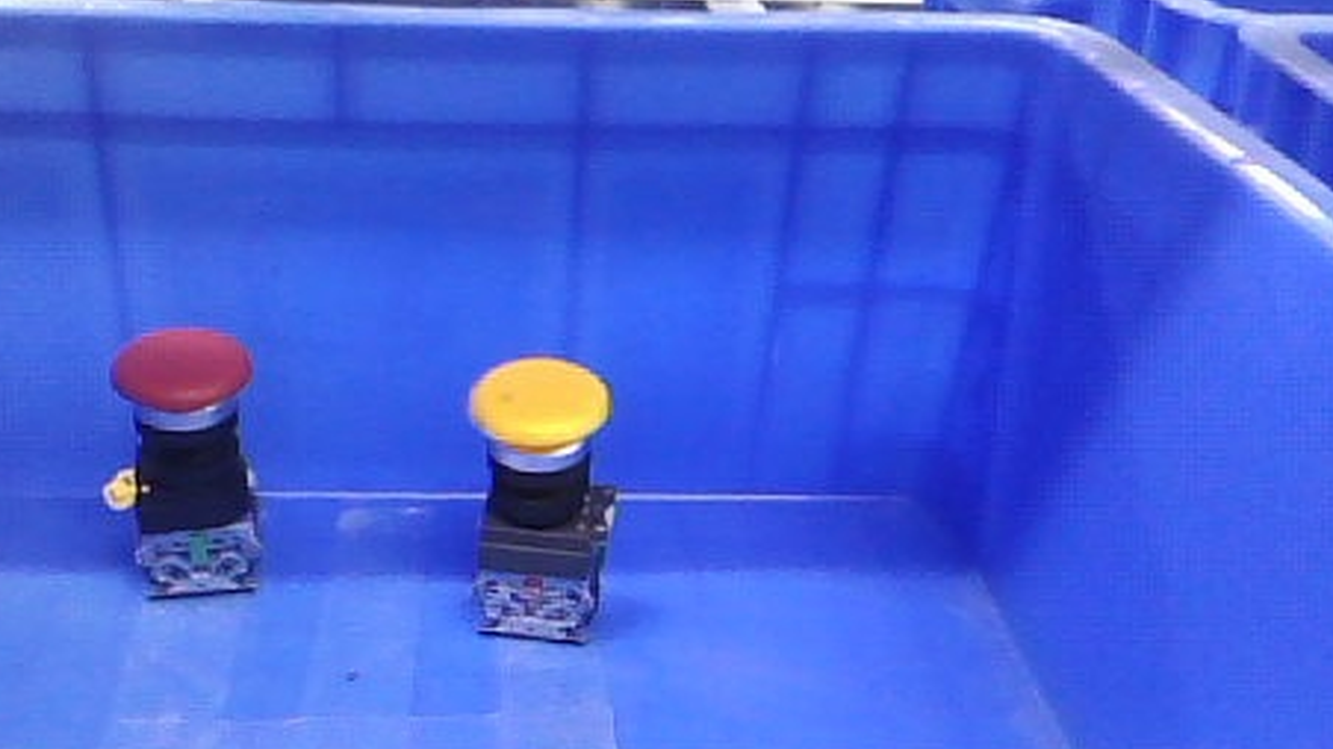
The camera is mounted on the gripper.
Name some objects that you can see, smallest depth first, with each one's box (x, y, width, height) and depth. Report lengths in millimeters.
yellow push button: [469, 357, 141, 97], 390 mm
red push button: [112, 327, 142, 86], 404 mm

